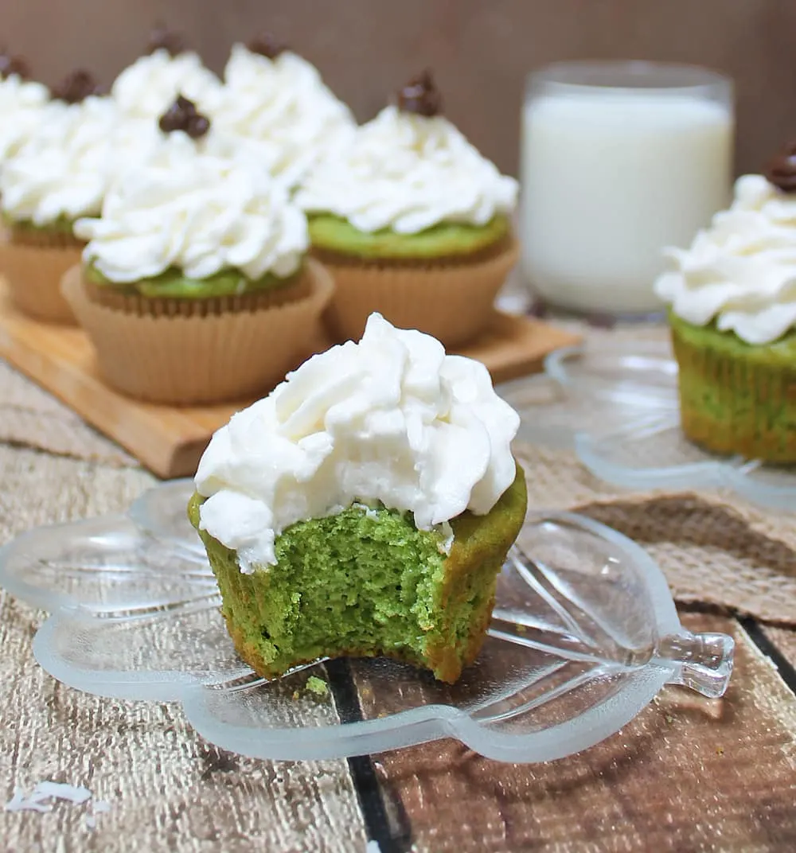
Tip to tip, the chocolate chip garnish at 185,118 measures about 13 mm.
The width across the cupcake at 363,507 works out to 62 mm.
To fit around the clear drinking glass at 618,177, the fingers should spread 68 mm.
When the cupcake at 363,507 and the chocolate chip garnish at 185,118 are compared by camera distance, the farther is the chocolate chip garnish.
